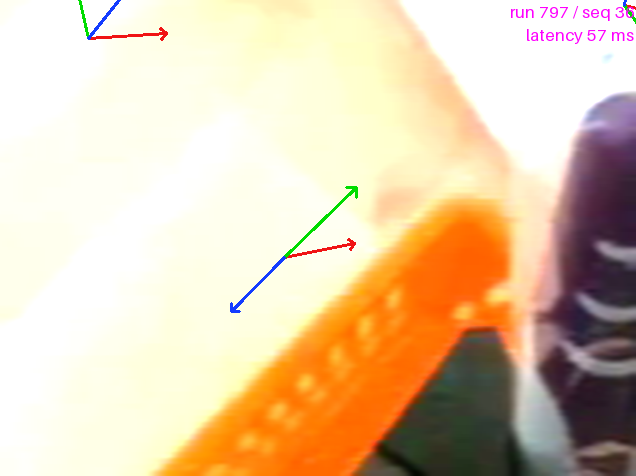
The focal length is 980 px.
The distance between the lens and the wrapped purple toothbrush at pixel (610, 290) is 0.065 m.
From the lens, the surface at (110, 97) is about 0.219 m away.
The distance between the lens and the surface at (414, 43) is 0.223 m.
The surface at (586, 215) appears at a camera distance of 0.063 m.
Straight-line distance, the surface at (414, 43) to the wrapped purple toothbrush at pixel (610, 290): 0.166 m.
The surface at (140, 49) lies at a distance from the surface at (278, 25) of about 0.030 m.
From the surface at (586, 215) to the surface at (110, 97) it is 0.170 m.
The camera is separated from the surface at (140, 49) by 0.220 m.
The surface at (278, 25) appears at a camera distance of 0.222 m.
